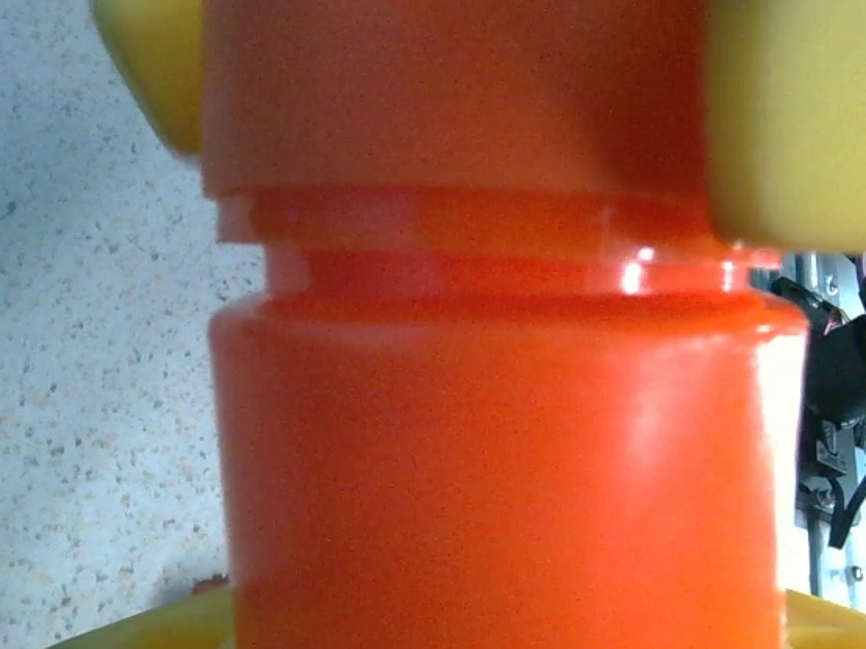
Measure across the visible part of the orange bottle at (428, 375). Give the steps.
Actual size ≈ 5.2 cm
Endpoints: (216, 375), (796, 375)
Size in pixels = 796 - 216 = 580 px
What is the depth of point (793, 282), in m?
0.508
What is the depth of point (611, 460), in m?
0.046
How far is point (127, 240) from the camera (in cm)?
29.1
